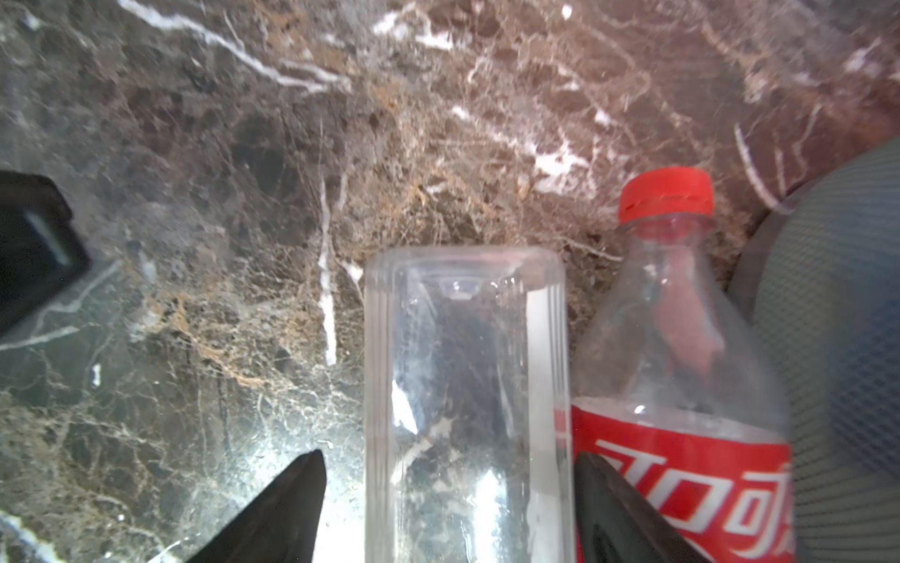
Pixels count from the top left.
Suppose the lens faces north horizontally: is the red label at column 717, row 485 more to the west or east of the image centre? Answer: east
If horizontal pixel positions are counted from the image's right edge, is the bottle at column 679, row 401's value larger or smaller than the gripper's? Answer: smaller
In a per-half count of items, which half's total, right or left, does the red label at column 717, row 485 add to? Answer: right
